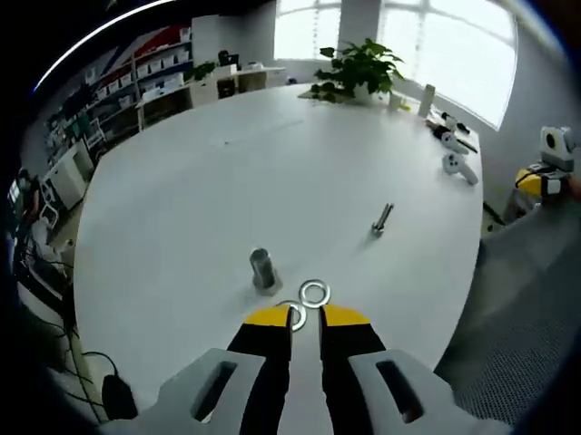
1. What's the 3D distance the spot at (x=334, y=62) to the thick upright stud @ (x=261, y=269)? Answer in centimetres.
Estimated: 102.1 centimetres.
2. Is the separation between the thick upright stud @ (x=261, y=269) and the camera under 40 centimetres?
Yes.
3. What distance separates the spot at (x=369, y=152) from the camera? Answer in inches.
17.1 inches from the camera.
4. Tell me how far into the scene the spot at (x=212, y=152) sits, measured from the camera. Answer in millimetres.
407 millimetres.
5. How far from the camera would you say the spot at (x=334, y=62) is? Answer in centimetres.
About 70.9 centimetres from the camera.
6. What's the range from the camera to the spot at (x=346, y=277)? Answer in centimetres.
22.3 centimetres or so.
